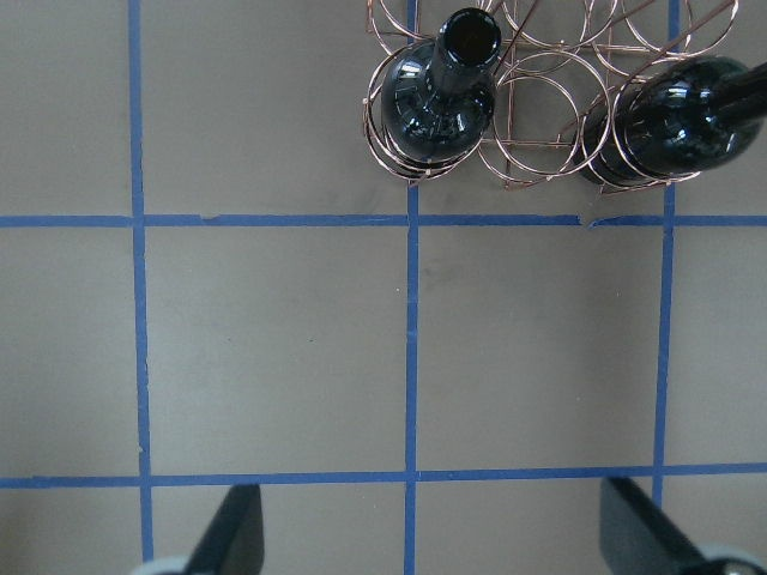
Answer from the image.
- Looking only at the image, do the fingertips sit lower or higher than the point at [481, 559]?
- Higher.
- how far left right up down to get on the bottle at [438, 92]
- Right by 0.6 inches, up by 5.9 inches.
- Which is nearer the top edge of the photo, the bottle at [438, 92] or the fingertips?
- The bottle at [438, 92].
